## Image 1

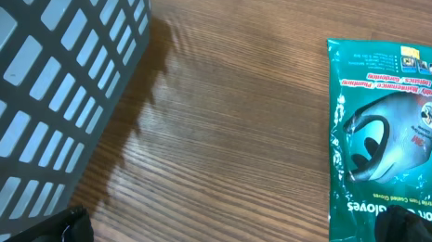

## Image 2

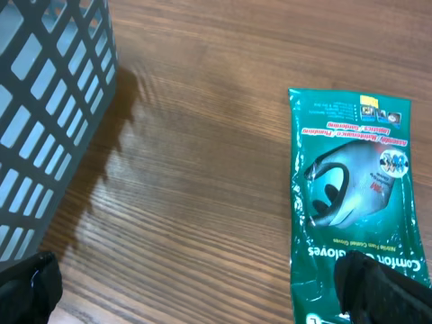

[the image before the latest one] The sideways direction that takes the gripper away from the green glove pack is left.
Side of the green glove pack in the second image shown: right.
